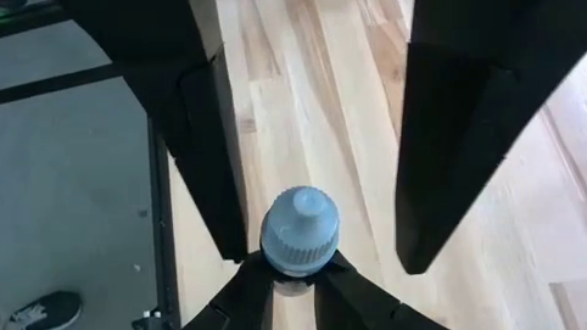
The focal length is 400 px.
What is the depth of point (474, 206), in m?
0.357
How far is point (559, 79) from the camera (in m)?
0.068
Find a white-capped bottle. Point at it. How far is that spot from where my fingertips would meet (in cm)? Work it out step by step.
Where the fingertips would meet: pixel (301, 274), depth ≈ 10.9 cm
White-capped bottle: pixel (300, 231), depth ≈ 8.1 cm
Ahead = object depth - fingertip depth = 8.1 - 10.9 = -2.8 cm
Right of the fingertips ≈ -0.3 cm
Down from the fingertips ≈ -1.3 cm
Straight-line distance = √(ahead² + right² + down²) = √((-2.8)² + (-0.3)² + (-1.3)²) = 3.1 cm
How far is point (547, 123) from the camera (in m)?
0.369
